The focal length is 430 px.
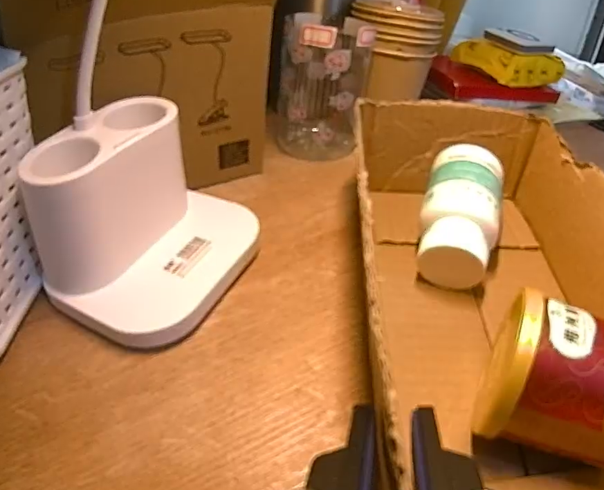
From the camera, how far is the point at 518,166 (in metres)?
0.253

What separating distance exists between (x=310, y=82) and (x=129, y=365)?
20.7 centimetres

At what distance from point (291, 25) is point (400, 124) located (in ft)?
0.341

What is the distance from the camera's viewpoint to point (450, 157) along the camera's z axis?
0.219 m

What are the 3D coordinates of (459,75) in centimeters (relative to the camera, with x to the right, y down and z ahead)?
(15.8, -18.9, 41.0)

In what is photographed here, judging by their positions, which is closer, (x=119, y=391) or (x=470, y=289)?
(x=119, y=391)

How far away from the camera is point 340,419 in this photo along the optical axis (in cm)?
15.2

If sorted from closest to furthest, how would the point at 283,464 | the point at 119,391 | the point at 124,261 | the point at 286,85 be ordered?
the point at 283,464
the point at 119,391
the point at 124,261
the point at 286,85

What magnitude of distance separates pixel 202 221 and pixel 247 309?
6.1 cm

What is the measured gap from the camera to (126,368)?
16.7 cm

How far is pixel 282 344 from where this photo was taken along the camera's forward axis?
180 millimetres

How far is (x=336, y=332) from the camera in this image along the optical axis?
186 millimetres

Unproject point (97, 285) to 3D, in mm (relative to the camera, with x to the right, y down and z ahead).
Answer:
(-98, 15, 184)

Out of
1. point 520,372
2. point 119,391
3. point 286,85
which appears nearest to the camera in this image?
point 520,372

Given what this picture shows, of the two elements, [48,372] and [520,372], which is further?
[48,372]

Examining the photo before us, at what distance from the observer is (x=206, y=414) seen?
152 millimetres

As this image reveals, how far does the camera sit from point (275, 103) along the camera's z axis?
35.3 cm

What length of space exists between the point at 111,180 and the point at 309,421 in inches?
5.11

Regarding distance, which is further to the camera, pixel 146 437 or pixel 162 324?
pixel 162 324

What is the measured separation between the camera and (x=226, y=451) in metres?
0.140

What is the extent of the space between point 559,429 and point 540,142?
194 mm

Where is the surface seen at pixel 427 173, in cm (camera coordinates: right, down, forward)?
(7.9, -4.8, 26.3)

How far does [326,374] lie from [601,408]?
107 mm
